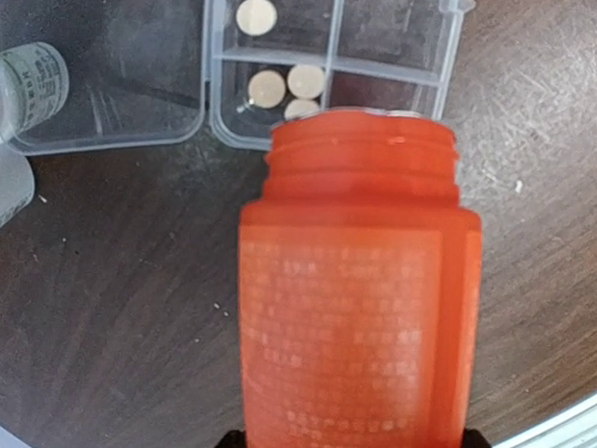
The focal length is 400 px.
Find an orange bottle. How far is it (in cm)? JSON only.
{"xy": [361, 249], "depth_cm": 6.3}
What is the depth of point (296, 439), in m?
0.068
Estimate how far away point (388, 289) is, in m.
0.064
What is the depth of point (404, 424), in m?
0.066
